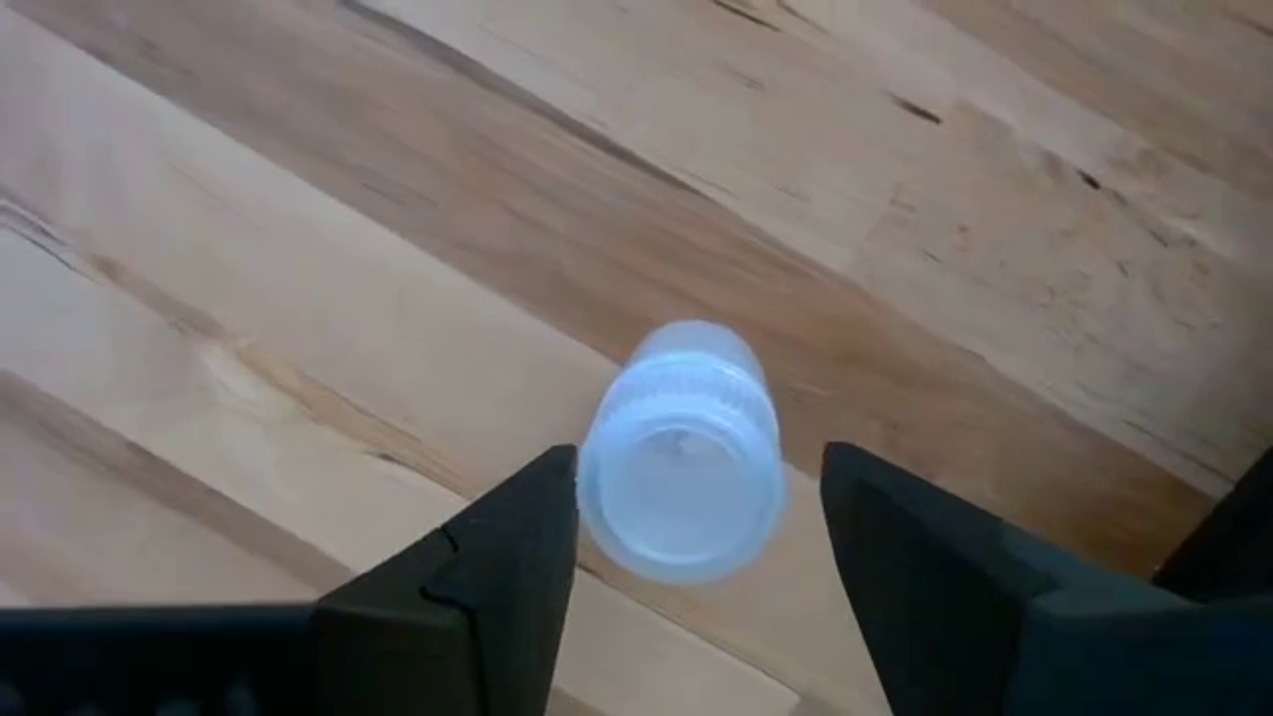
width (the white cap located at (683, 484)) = 1.1 in.
